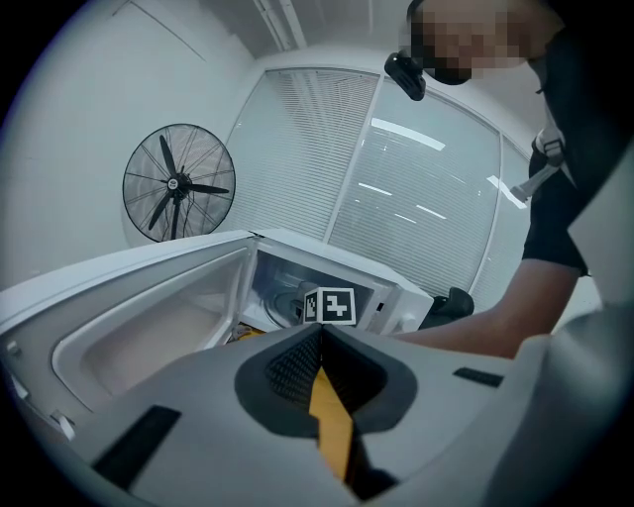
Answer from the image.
> Estimate the camera's range to point (302, 204). In m, please.
Depth: 0.930 m.
> Depth reading at point (327, 135)? In m, please.
The depth is 0.845 m.
> I'm wondering how far point (197, 161) is from point (202, 213). In m, please.
Close to 0.341 m.
> Estimate the camera's range to point (360, 212). In m, please.
It's 0.864 m away.
> quick q: point (330, 239) under 0.59 m from the cam?
No.
> How much further from the lens than point (197, 161) is point (202, 213)? In m, please.
Just about 0.161 m.
